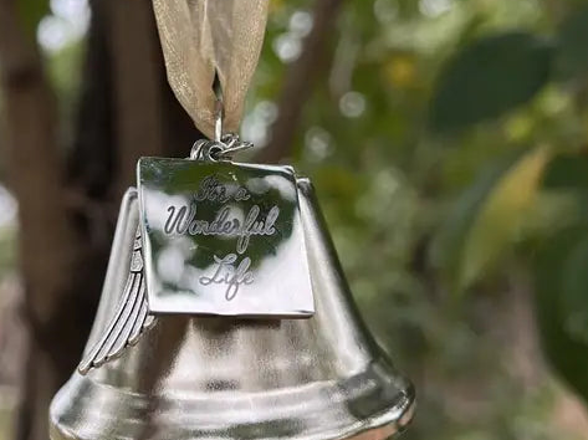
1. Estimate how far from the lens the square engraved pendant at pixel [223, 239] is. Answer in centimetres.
The square engraved pendant at pixel [223, 239] sits about 25.9 centimetres away.
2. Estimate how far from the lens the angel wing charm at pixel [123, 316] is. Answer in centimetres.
The angel wing charm at pixel [123, 316] sits about 27.8 centimetres away.
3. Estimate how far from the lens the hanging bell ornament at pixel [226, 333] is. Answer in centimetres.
The hanging bell ornament at pixel [226, 333] sits about 27.3 centimetres away.
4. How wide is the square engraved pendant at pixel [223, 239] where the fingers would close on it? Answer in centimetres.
Maybe 3.2 centimetres.
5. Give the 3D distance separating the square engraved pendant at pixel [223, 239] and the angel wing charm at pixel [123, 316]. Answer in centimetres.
Straight line: 3.0 centimetres.
